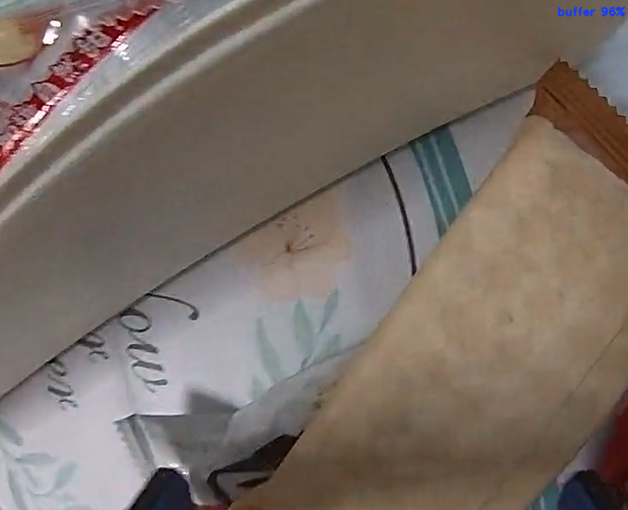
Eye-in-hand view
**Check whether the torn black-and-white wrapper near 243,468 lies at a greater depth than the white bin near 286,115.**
Yep.

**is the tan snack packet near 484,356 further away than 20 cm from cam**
Nope.

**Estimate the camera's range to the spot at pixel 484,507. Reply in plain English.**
Around 9.9 cm.

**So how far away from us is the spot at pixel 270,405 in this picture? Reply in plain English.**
13.2 cm from the camera.

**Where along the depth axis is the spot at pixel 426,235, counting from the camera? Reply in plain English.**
Maybe 12.6 cm.

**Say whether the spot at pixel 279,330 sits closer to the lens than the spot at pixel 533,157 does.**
Nope.

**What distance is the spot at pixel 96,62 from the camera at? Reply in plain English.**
Estimated at 10.2 cm.

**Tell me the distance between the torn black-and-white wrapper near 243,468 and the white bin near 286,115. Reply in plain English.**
It comes to 8.4 cm.

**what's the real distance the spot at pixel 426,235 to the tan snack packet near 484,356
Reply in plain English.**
They're about 3.8 cm apart.

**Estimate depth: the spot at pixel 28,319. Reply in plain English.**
About 9.7 cm.

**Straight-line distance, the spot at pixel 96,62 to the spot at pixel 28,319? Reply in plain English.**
The distance is about 5.5 cm.

